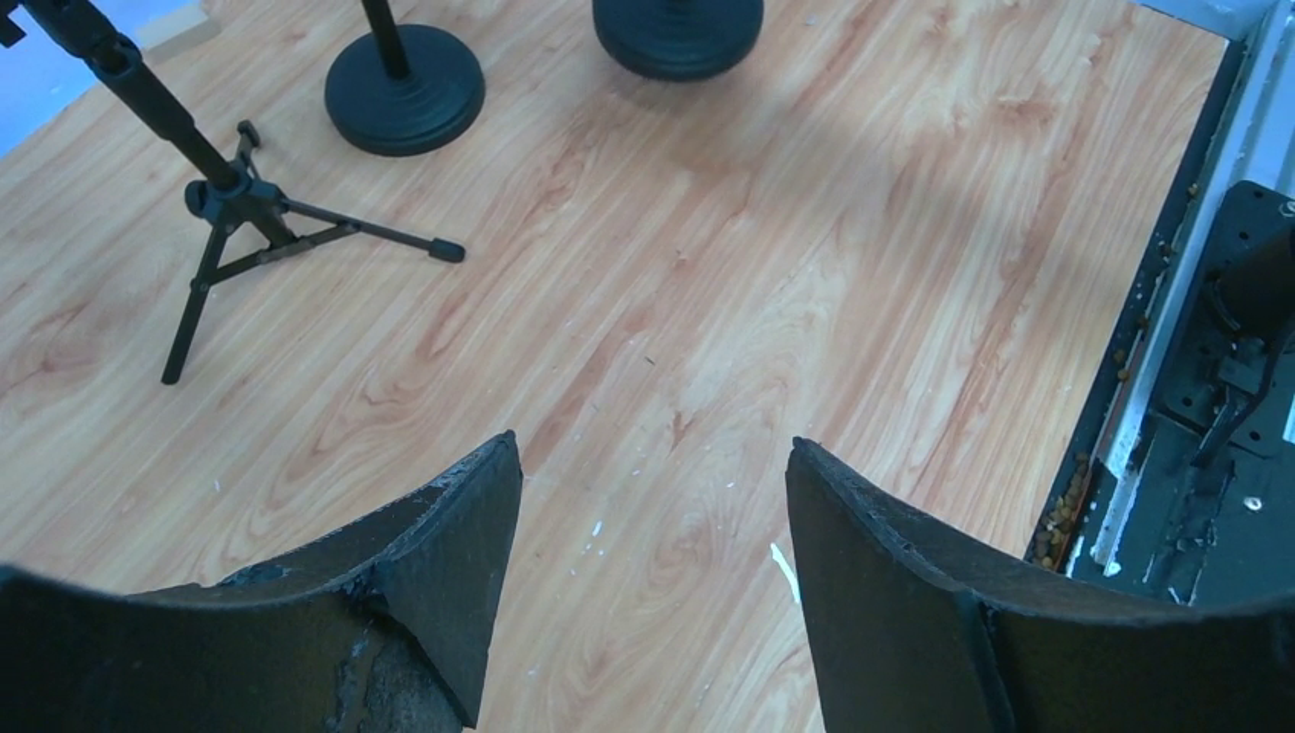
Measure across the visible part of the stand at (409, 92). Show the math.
True size ≈ 11.0 cm
Endpoints: (338, 57), (471, 123)
Size in pixels = √((471 - 338)² + (123 - 57)²) = 148 px
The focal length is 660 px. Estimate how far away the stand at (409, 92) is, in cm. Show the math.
Distance from the camera = focal length × true size / size in pixels = 660 × 11.0 / 148 = 49.1 cm
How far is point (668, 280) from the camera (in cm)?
42.8
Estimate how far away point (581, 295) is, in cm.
42.3
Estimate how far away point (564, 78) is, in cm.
49.1
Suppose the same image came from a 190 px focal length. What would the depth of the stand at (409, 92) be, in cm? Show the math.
Distance from the camera = focal length × true size / size in pixels = 190 × 11.0 / 148 = 14.1 cm
